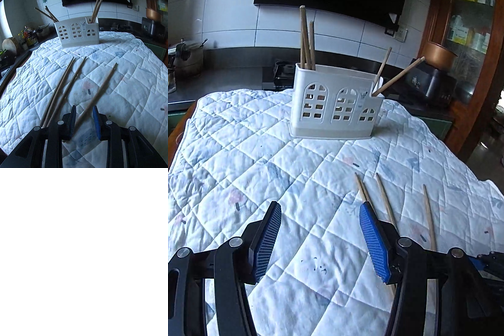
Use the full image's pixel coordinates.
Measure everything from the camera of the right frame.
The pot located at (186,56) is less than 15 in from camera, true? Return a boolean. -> False
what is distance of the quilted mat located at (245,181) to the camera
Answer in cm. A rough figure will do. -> It's about 26 cm away.
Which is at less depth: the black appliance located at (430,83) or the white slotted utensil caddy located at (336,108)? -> the white slotted utensil caddy
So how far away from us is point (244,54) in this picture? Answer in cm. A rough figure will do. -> Approximately 82 cm.
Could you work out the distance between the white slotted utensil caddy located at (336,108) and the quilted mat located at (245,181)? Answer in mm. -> Close to 217 mm.
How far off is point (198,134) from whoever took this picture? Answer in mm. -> Point (198,134) sits about 316 mm away.
